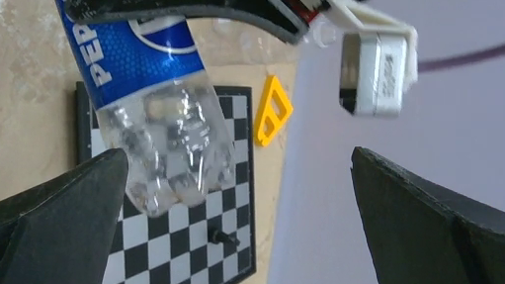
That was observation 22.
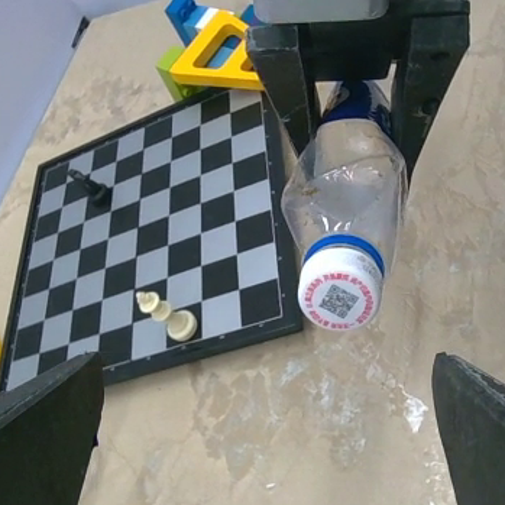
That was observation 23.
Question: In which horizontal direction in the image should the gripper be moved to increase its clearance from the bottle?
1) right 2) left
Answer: 2

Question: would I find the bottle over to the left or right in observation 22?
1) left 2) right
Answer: 1

